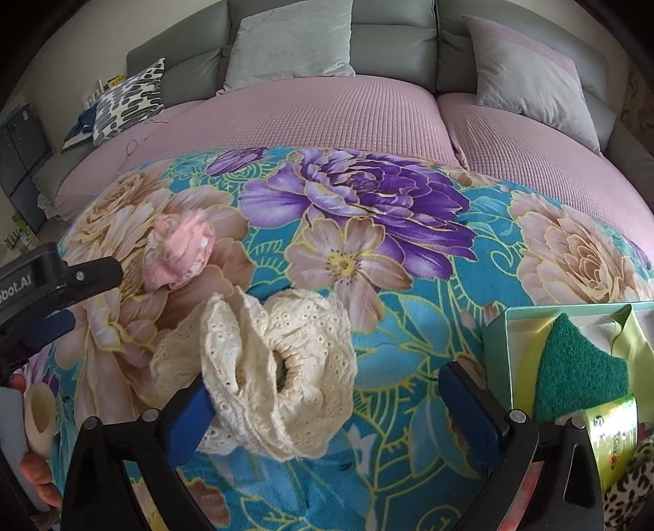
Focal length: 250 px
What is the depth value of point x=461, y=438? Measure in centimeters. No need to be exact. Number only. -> 10
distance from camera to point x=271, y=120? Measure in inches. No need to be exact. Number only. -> 13
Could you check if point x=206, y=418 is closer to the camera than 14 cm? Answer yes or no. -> yes
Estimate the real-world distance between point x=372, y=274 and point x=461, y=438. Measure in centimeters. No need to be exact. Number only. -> 11
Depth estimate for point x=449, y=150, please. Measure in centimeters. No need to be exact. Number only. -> 31
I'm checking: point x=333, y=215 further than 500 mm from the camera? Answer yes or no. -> no
